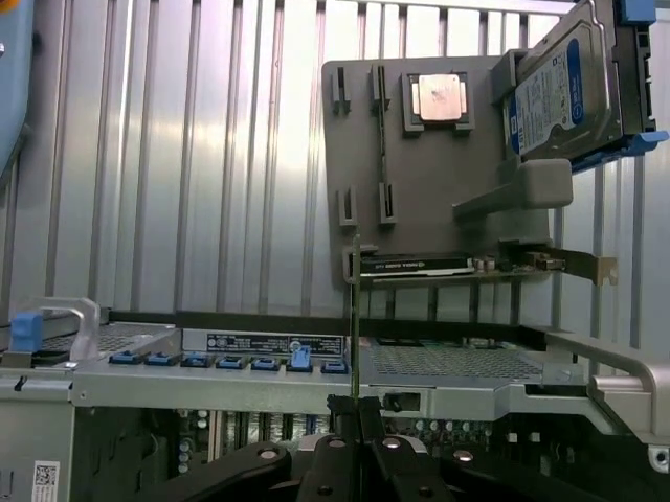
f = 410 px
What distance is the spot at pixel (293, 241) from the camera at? 38.6 centimetres
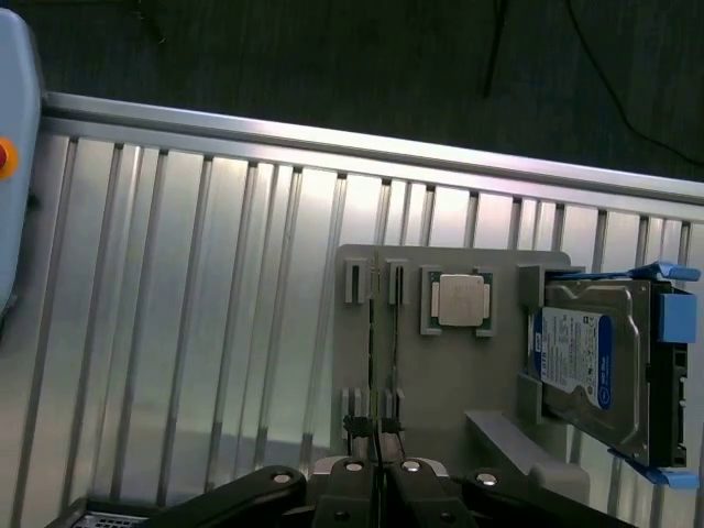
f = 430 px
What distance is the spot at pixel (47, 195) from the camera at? 37.4 centimetres
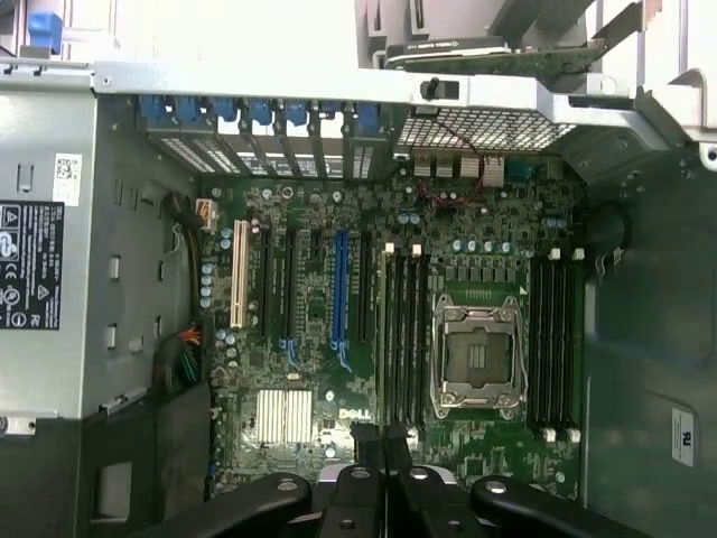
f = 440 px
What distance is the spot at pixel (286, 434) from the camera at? 35.7 centimetres
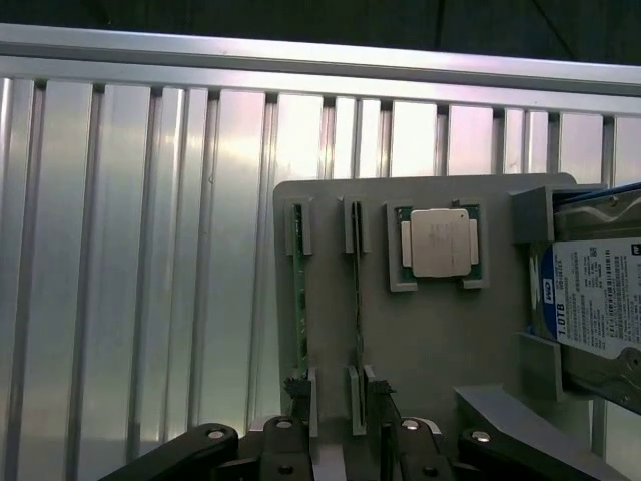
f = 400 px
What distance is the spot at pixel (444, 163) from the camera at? 27.3 centimetres
